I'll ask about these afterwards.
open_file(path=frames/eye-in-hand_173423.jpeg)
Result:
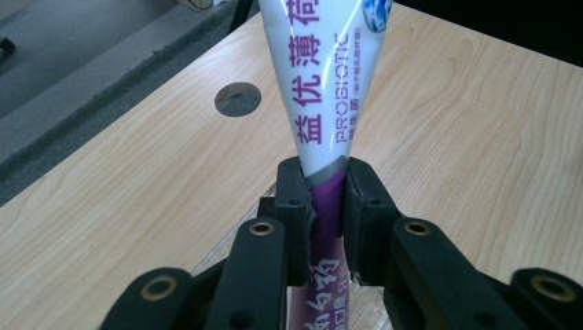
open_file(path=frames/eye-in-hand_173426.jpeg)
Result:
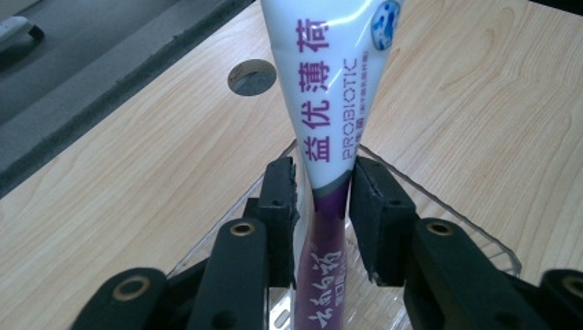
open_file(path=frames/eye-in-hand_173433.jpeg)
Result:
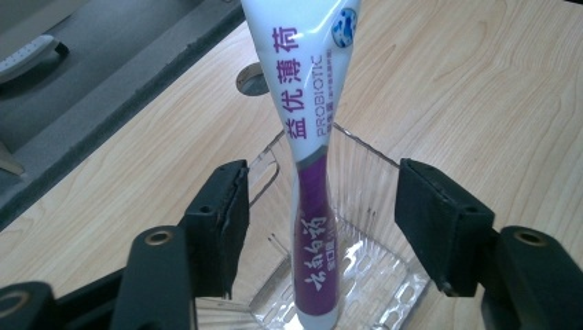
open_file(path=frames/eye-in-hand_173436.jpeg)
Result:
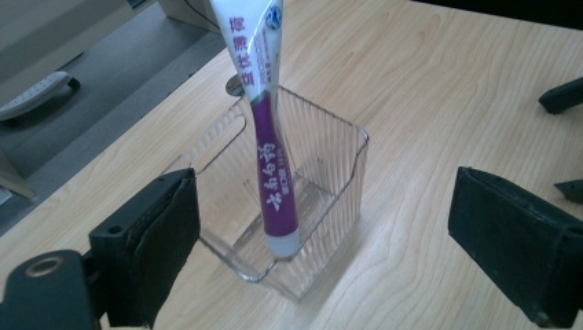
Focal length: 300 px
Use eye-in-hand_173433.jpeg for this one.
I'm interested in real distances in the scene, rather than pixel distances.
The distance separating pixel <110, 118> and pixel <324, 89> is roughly 1.292 m.
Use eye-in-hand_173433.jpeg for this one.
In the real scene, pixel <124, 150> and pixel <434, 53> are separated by 0.329 m, point to point.
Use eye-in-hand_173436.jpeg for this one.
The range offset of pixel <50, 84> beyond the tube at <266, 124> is 1.240 m.
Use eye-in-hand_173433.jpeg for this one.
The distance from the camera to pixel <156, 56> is 1.293 m.
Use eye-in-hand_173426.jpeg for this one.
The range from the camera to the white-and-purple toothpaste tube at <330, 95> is 0.069 m.
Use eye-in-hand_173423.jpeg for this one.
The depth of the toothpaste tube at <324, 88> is 0.084 m.
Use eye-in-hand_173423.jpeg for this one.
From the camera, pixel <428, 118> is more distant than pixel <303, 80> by 0.205 m.
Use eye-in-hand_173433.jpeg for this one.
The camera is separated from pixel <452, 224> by 0.072 m.
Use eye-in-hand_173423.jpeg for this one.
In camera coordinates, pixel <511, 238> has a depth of 0.227 m.
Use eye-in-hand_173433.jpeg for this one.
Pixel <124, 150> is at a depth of 0.303 m.
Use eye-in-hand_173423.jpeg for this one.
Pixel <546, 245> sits 0.223 m from the camera.
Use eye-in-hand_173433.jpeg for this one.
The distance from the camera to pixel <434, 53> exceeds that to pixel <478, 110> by 0.039 m.
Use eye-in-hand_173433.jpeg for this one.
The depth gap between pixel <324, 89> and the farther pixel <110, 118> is 1.062 m.
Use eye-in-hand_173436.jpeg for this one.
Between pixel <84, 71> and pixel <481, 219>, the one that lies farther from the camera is pixel <84, 71>.
